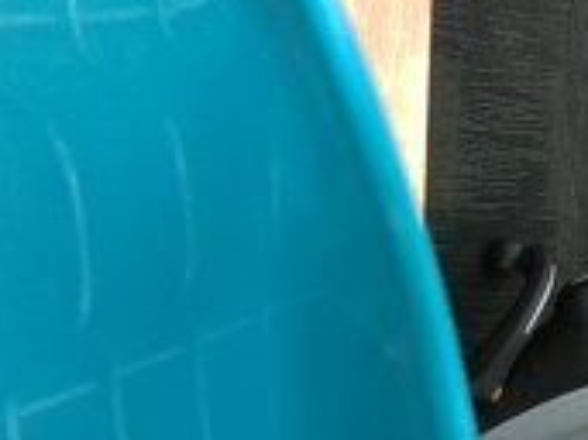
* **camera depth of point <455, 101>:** 55.8 in
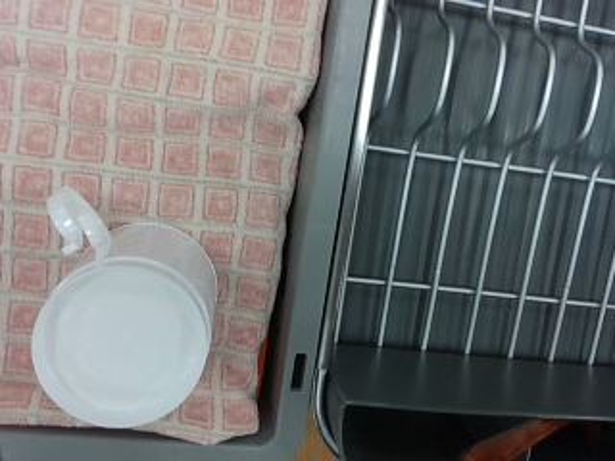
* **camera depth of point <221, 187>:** 11.8 in
